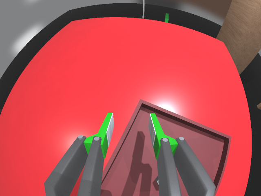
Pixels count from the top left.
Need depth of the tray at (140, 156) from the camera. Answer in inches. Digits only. 5.6
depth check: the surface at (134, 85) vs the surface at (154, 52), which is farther surface at (154, 52)
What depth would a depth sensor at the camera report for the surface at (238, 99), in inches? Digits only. 7.0
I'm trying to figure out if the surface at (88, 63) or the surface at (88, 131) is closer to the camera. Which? surface at (88, 131)
